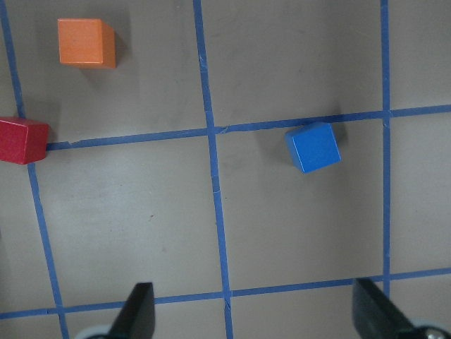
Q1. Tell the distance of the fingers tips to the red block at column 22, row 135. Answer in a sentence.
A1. The gap from the gripper tips to the red block at column 22, row 135 is around 13.8 inches.

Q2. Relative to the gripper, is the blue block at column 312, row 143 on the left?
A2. No

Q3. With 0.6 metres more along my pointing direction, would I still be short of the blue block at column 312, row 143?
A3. No

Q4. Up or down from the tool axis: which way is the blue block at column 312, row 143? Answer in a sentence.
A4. In the gripper's frame, the vertical direction toward the blue block at column 312, row 143 is up.

